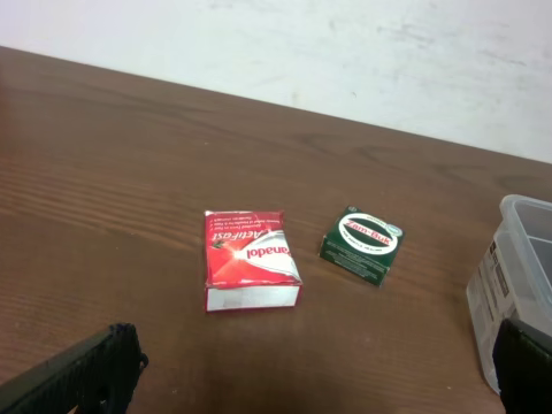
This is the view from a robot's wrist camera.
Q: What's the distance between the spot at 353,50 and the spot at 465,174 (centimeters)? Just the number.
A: 24.0
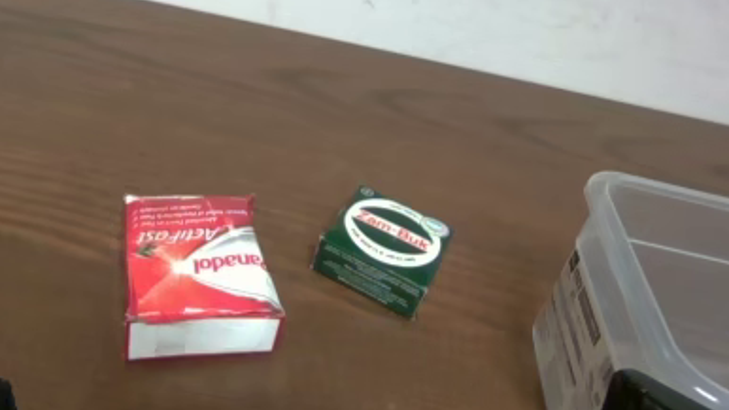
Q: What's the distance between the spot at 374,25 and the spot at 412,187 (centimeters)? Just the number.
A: 22.4
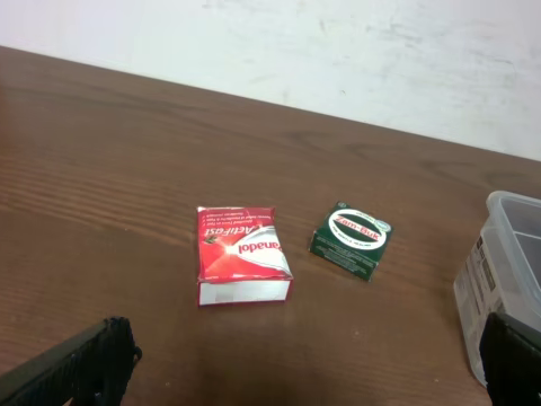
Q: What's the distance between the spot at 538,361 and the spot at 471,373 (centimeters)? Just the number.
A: 23.7
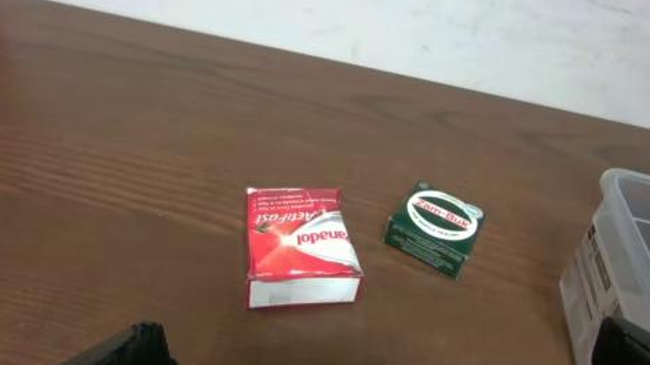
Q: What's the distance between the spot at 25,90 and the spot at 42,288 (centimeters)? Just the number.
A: 25.5
